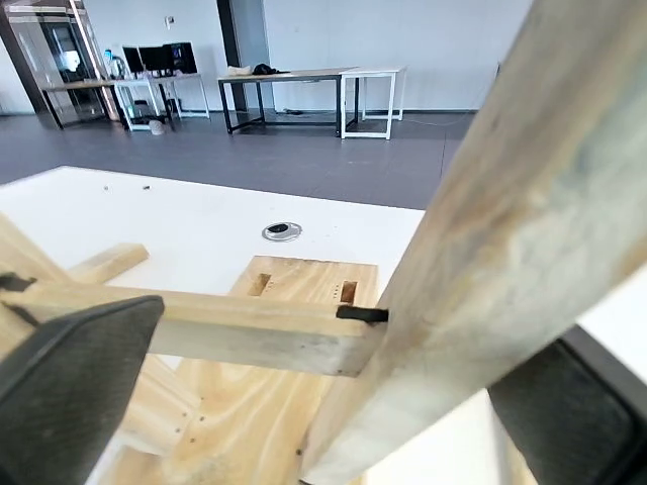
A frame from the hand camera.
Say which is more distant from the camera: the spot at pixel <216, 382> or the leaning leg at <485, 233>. the spot at pixel <216, 382>
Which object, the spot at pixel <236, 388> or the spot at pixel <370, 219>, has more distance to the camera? the spot at pixel <370, 219>
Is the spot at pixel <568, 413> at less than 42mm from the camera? no
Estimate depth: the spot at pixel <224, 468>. 179mm
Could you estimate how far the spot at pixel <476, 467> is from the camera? 177mm
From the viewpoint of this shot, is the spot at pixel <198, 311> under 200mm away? yes
